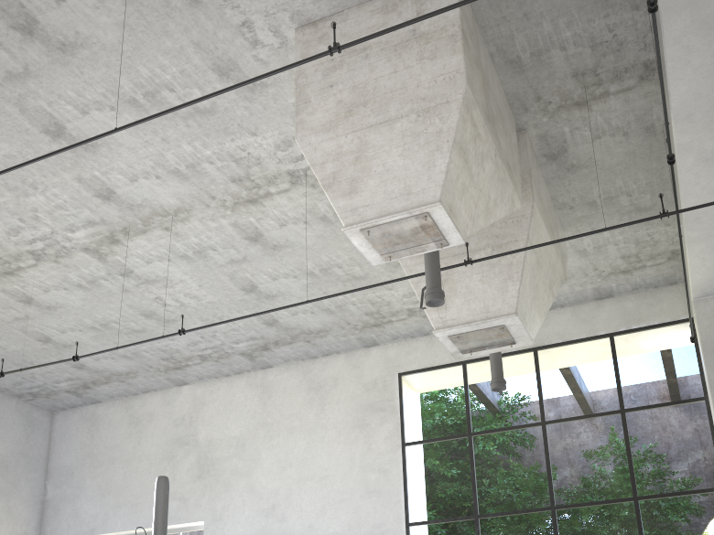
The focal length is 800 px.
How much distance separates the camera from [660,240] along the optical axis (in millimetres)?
14170

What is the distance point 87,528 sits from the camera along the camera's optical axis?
18.7m

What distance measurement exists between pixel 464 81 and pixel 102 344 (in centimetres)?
1146

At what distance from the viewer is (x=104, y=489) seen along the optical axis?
749 inches

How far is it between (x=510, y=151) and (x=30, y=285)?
9299 millimetres

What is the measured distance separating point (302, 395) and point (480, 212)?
9936mm

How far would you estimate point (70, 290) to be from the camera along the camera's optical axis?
1510 cm

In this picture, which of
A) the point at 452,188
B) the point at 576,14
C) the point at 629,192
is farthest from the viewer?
the point at 629,192

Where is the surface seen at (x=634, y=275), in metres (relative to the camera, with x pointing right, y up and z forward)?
(5.21, -0.17, 15.24)

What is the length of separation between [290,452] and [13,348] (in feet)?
20.9

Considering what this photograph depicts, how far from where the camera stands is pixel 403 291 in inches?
611

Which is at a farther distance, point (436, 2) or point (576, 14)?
point (576, 14)

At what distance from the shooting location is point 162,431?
19.1 m

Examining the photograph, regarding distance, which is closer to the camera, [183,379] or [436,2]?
[436,2]

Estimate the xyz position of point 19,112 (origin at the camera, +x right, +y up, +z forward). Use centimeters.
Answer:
(-437, 196, 1093)

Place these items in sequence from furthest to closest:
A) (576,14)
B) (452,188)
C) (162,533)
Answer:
1. (576,14)
2. (452,188)
3. (162,533)

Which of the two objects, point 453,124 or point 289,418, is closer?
point 453,124

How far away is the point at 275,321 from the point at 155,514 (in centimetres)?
1362

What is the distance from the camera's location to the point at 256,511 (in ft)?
55.9

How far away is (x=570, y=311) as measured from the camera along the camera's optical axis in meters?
16.2

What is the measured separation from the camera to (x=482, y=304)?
34.6ft

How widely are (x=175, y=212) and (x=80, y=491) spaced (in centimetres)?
981

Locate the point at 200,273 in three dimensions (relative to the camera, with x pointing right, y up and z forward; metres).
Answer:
(-2.82, -0.13, 14.71)
